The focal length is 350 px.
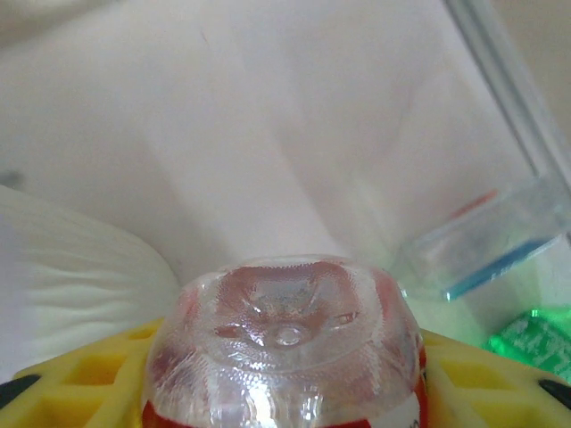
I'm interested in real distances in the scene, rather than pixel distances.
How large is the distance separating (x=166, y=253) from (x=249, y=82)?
194 mm

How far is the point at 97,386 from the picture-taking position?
61mm

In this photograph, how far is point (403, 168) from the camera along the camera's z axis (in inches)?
12.85

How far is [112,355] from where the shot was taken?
0.072 metres

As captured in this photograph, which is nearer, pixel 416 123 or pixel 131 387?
pixel 131 387

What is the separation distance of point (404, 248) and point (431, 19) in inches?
9.29

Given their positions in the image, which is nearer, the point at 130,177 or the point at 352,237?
the point at 352,237

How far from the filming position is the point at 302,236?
0.327 m

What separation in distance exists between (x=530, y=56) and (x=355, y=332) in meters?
0.400

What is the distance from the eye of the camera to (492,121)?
1.065 ft

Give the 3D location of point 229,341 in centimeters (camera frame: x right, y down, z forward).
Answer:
(-1.0, 2.4, 6.6)

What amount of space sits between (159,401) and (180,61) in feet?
1.269

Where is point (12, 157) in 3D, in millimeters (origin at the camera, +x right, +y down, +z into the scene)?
(-300, -63, 384)

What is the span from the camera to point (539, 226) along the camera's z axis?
30.4 cm

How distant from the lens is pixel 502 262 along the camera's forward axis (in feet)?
0.930

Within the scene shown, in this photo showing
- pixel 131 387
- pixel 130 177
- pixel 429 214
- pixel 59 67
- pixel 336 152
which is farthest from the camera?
pixel 59 67

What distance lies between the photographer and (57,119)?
1.265 ft
